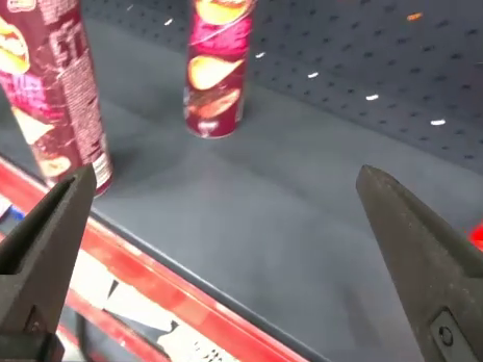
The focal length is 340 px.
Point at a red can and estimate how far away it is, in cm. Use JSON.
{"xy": [222, 21], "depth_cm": 29.2}
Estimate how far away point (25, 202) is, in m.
0.365
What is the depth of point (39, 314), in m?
0.080
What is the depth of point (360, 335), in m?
0.264
